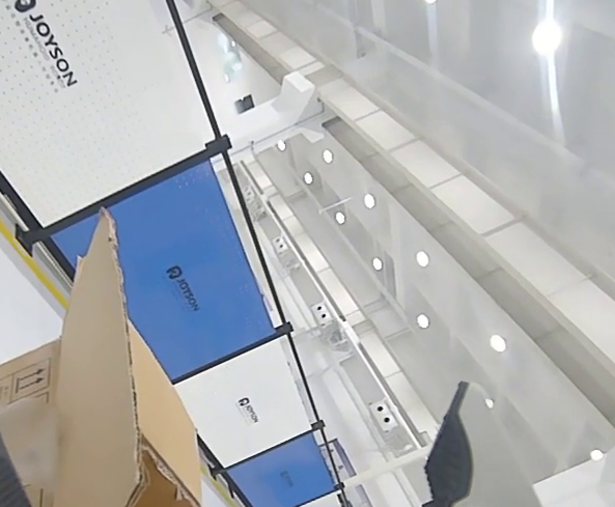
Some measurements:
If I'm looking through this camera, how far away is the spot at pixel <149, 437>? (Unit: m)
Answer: Somewhere near 0.471 m.
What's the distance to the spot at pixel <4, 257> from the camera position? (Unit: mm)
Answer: Depth: 2135 mm.
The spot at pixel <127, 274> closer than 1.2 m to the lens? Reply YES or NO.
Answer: NO
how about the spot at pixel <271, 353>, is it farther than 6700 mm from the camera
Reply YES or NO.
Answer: NO
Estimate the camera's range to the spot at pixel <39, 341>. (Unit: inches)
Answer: 83.0 in.
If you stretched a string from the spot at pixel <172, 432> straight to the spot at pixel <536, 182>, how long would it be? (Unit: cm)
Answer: Looks like 1001.5 cm.
